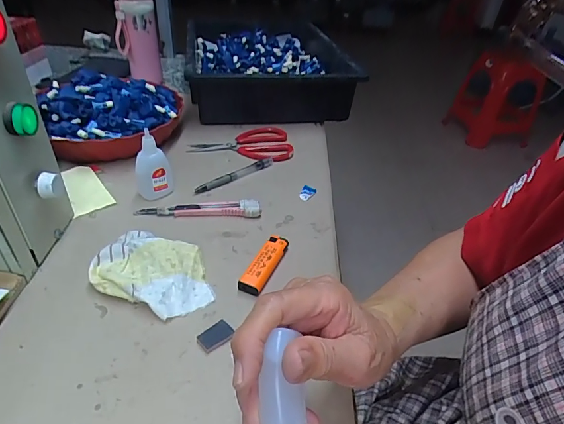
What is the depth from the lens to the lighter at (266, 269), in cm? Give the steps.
Opposite edges: (282, 237), (245, 292)
Real span across the line of sight ~ 7.1 cm
Span in the image = sqrt((282 - 245)**2 + (292 - 237)**2) = 66 px
Focal length ~ 380 px
Distance = focal length * real span / span in the image = 380 * 7.1 / 66 = 40.9 cm
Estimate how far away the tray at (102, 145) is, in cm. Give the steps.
Opposite edges: (53, 149), (181, 96)
Real span across the line of sight ~ 21.8 cm
Span in the image = sqrt((181 - 53)**2 + (149 - 96)**2) = 139 px
Distance = focal length * real span / span in the image = 380 * 21.8 / 139 = 59.6 cm
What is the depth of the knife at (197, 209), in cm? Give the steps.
Opposite edges: (136, 211), (261, 211)
Real span across the line of sight ~ 15.6 cm
Span in the image = 261 - 136 = 125 px
Distance = focal length * real span / span in the image = 380 * 15.6 / 125 = 47.4 cm
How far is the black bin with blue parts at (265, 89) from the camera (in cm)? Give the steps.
Opposite edges: (184, 73), (367, 73)
Real span across the line of sight ~ 37.8 cm
Span in the image = 367 - 184 = 183 px
Distance = focal length * real span / span in the image = 380 * 37.8 / 183 = 78.5 cm
